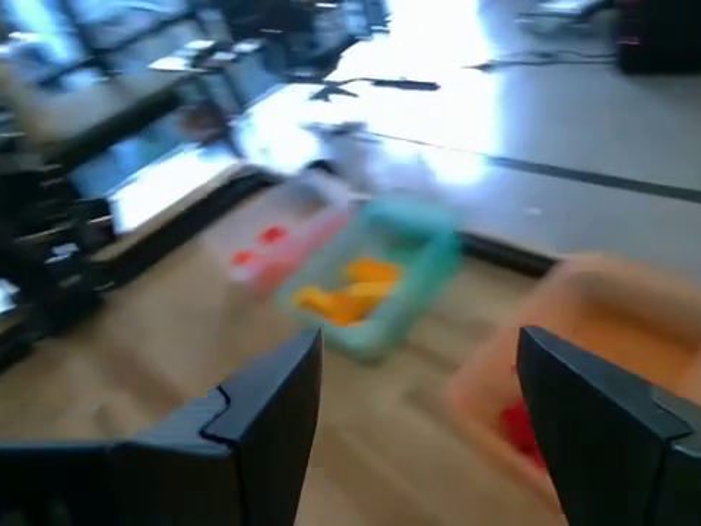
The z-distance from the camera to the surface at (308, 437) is 9.3 centimeters.
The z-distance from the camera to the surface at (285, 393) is 7.6 centimeters.
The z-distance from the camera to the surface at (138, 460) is 4.0 centimeters.
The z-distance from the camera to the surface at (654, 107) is 221.8 centimeters.
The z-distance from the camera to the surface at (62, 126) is 107.9 centimeters.
